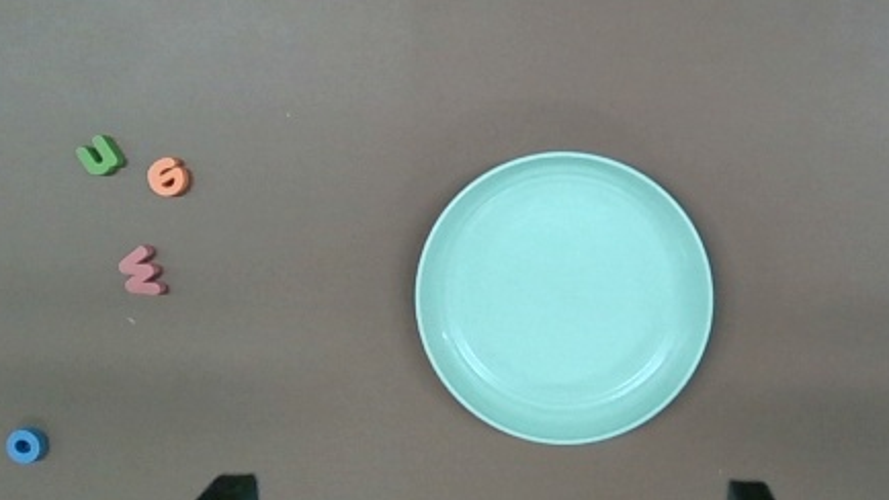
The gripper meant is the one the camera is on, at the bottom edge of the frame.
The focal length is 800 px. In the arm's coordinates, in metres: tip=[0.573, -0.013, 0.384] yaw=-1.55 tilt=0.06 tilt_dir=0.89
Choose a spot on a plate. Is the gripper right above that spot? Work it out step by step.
Plate: at (562, 283)
Going straight down, the gripper lands at: (555, 253)
Offset right in the image ≈ 0.004 m
Offset up in the image ≈ -0.021 m
Image right, in the arm's axes = (cos(yaw), sin(yaw)) = (cos(-1.55), sin(-1.55)) = (0.021, -1.000)
Image up, in the arm's axes = (-sin(yaw), cos(yaw)) = (1.000, 0.021)
Move = offset right × image right + offset up × image up = 0.004 × (0.021, -1.000) + (-0.021) × (1.000, 0.021) = (-0.021, -0.004) m
Target = tip + move = (0.573, -0.013) + (-0.021, -0.004) = (0.552, -0.017) m
Distance to move = √((-0.021)² + (-0.004)²) = 0.021 m
Lined up (within 0.02 m)? 0.021 ≥ 0.02, so no
